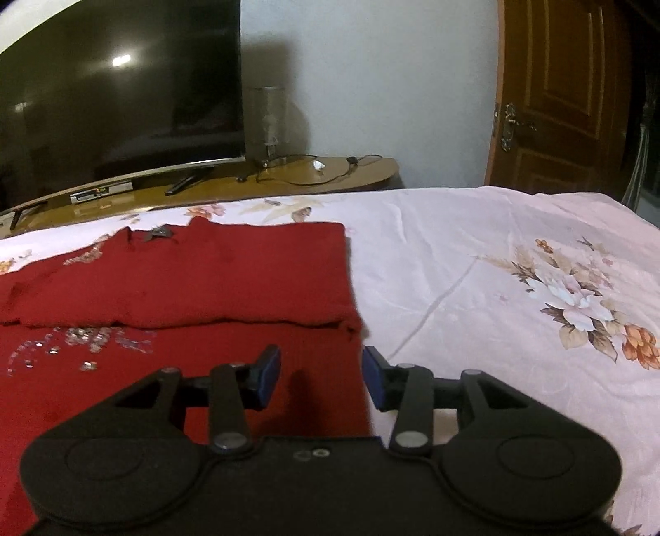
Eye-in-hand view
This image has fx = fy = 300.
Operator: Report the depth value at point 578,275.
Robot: Roughly 30 cm
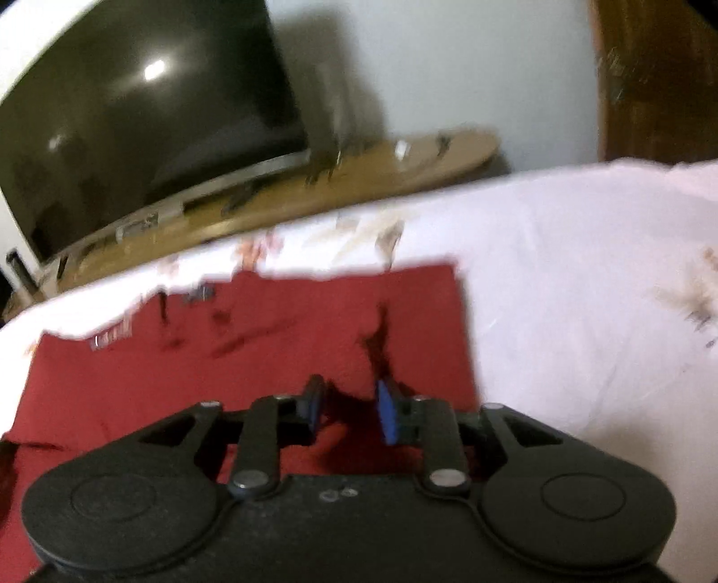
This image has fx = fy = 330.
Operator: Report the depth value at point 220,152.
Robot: Roughly 74 cm
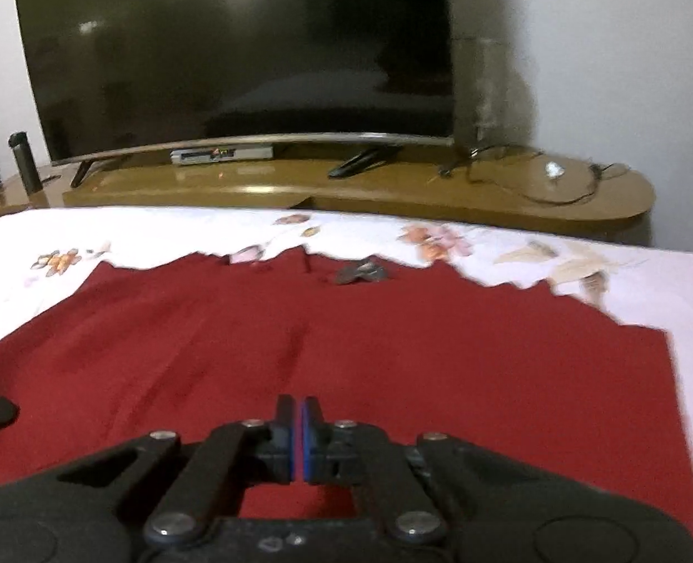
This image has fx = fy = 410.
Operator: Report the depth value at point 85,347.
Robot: Roughly 23 cm
